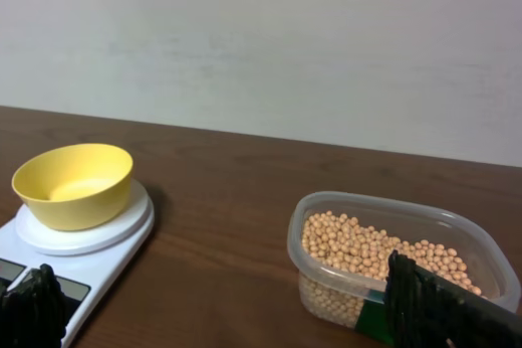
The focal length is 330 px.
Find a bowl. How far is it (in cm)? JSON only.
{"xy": [70, 184], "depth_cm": 38.0}
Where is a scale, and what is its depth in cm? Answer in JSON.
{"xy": [88, 254], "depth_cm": 31.7}
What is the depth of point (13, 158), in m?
0.546
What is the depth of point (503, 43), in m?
0.452
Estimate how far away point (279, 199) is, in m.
0.441
